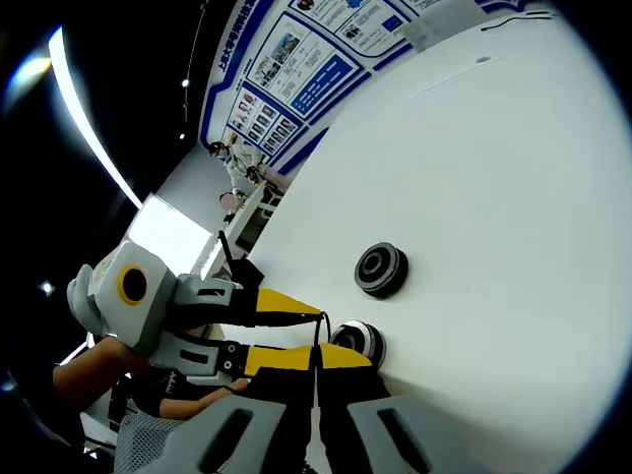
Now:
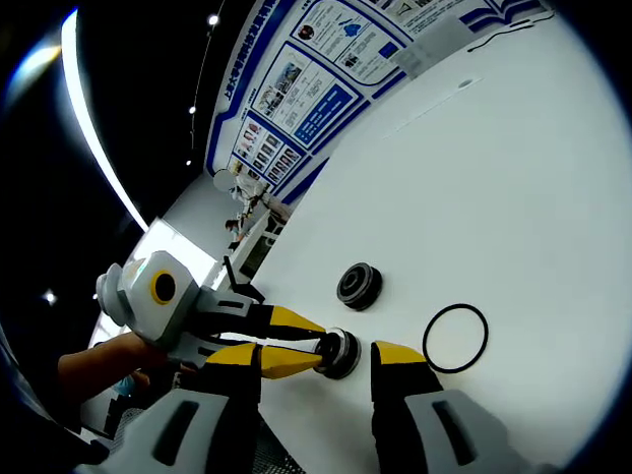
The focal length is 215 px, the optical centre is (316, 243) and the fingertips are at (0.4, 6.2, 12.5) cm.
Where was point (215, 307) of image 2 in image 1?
[194, 298]
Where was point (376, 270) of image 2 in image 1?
[401, 251]
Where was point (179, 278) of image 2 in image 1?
[150, 271]
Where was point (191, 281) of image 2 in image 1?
[166, 272]
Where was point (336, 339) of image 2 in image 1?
[359, 336]
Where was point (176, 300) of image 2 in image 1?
[150, 297]
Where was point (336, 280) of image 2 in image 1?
[353, 262]
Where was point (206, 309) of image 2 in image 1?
[185, 302]
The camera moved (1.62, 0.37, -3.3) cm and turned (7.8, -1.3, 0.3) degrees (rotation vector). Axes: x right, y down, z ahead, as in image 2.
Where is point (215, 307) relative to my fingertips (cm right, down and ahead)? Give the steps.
Match in image 1: (194, 298)
Lens distortion: too large to triangulate
Depth ~ 17.6 cm
Right of the camera ~ -9.2 cm
Down from the camera ~ 5.9 cm
Offset = (right, down, depth) - fingertips = (-9.2, 5.9, 17.6) - (0.4, 6.2, 12.5) = (-9.6, -0.3, 5.1) cm
Would the fingertips close on that exact spot? no
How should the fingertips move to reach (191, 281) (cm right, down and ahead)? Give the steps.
Match in image 1: (166, 272)
Lens distortion: too large to triangulate
Depth ~ 15.8 cm
Right of the camera ~ -10.5 cm
Down from the camera ~ 3.2 cm
Offset = (right, down, depth) - fingertips = (-10.5, 3.2, 15.8) - (0.4, 6.2, 12.5) = (-10.9, -3.0, 3.3) cm
Would the fingertips close on that exact spot? no
